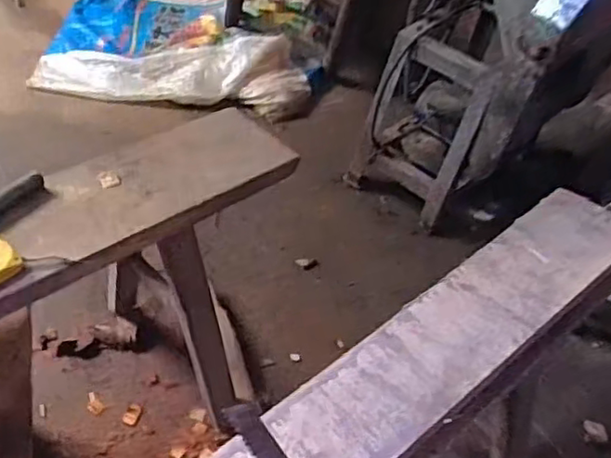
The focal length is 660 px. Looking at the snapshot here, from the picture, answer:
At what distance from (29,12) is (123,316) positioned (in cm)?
128.6

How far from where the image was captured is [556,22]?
120.9cm

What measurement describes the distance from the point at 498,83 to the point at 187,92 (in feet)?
2.67

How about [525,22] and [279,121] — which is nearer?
[525,22]

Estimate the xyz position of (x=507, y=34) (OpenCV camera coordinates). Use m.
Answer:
(0.351, -0.341, 1.283)

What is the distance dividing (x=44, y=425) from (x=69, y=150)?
29.45 inches

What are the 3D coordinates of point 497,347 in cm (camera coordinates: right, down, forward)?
(18.6, 12.0, 67.6)

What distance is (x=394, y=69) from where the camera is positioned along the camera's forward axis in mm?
1483

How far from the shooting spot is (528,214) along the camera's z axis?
843 mm

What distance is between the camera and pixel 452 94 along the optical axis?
1.59 m

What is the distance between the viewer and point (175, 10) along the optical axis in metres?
2.15

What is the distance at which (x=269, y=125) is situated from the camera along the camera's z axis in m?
1.79

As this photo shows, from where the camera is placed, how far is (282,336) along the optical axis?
129.3 cm

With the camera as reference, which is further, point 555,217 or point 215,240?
point 215,240

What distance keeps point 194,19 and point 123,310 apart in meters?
1.12

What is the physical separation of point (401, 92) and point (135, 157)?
3.061 ft

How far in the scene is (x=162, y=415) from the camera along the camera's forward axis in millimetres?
1124

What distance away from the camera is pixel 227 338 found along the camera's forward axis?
1.15 meters

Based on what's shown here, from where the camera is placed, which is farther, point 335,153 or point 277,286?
point 335,153

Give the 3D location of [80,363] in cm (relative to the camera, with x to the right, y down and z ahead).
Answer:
(-41.9, 25.2, 116.0)

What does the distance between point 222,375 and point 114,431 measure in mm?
237

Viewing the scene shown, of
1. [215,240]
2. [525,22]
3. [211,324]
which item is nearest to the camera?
[211,324]

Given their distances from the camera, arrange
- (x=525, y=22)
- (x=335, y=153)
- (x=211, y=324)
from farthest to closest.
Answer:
(x=335, y=153)
(x=525, y=22)
(x=211, y=324)
